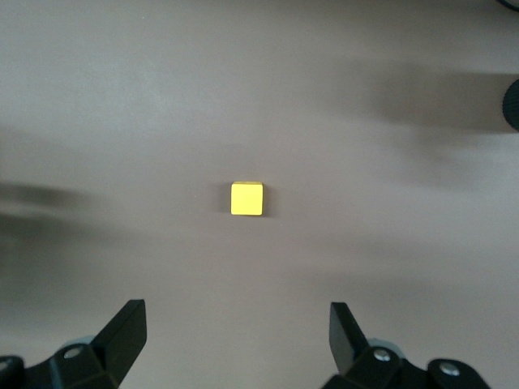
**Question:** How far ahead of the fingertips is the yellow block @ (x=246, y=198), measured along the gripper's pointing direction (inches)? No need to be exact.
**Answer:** 13 in.

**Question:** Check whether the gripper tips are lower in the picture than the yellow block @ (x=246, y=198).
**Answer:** Yes.

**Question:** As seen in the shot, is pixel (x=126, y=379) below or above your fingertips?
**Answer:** Below.

